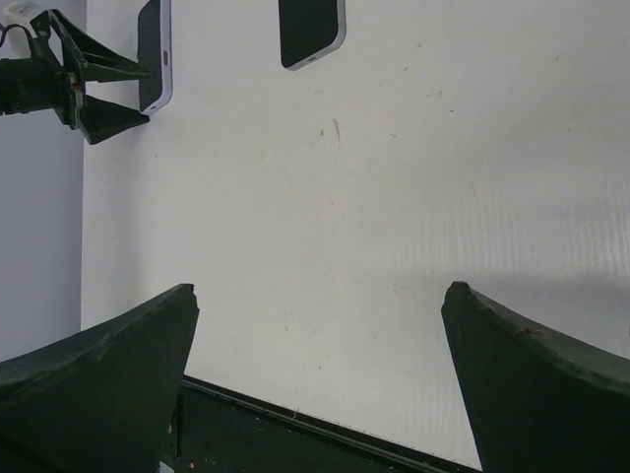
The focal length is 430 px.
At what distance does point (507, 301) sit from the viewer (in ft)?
0.794

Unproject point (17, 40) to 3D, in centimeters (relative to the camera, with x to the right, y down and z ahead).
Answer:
(-35.1, -23.0, 50.5)

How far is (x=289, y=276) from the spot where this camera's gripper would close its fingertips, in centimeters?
22.6

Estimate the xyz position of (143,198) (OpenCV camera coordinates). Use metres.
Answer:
(-0.238, -0.052, 0.593)

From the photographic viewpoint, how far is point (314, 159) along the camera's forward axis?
35.9 cm

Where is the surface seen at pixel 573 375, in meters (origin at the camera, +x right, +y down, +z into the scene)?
(0.044, 0.024, 0.071)

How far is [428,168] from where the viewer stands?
282mm

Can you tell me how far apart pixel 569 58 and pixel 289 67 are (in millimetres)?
229

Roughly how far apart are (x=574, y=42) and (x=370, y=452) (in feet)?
0.949

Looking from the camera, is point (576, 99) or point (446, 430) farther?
point (446, 430)

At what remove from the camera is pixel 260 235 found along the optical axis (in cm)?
40.6

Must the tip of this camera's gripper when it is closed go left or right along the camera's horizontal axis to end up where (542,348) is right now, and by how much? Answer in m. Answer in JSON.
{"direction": "right", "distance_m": 0.045}

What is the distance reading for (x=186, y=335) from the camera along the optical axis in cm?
13.9

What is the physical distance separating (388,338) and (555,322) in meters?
0.111

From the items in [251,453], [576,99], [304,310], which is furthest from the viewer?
[251,453]

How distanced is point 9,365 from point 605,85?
0.265m

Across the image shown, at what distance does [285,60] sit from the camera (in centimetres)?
38.4

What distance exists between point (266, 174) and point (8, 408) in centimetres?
35.2

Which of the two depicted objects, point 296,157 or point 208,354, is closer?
point 296,157

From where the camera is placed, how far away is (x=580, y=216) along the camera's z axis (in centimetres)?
21.8

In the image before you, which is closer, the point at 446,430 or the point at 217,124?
the point at 446,430

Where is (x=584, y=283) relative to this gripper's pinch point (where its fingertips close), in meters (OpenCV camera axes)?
(0.137, 0.005, 0.066)

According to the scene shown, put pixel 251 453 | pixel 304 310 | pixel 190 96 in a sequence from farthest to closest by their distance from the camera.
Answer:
pixel 190 96, pixel 251 453, pixel 304 310

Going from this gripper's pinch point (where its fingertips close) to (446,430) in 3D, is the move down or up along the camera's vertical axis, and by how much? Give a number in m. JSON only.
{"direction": "down", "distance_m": 0.103}

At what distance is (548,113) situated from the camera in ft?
0.757

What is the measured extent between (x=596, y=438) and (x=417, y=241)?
0.224 m

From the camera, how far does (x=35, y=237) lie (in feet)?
2.472
